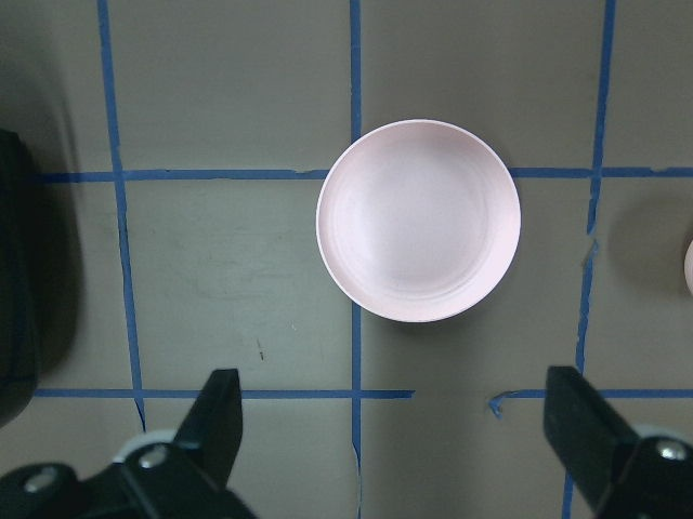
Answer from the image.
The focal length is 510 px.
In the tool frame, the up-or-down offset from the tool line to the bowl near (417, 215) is 8 mm up.
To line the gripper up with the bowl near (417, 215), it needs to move 42 mm to the right.
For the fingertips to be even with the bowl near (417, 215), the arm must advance 357 mm.
